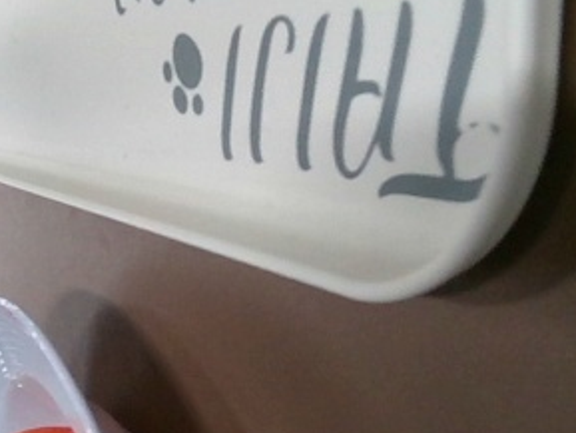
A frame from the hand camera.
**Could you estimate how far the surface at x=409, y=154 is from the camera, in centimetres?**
Looks like 13.2 centimetres.

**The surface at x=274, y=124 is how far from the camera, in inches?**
Close to 6.4 inches.

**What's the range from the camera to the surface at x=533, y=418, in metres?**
It's 0.122 metres away.

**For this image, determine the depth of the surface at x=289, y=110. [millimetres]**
I'd estimate 158 millimetres.

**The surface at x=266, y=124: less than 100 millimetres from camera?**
no

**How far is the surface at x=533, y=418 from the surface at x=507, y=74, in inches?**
I get 2.1 inches.

